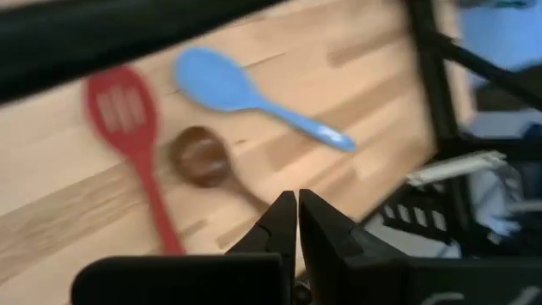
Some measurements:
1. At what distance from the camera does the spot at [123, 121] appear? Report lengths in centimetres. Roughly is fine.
25 centimetres
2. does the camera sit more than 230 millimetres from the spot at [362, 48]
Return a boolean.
true
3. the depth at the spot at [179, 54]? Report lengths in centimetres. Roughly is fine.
29 centimetres
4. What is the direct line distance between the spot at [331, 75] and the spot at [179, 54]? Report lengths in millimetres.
219 millimetres
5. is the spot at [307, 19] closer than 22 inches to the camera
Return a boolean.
true
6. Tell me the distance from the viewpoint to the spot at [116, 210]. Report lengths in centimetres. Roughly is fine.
26 centimetres
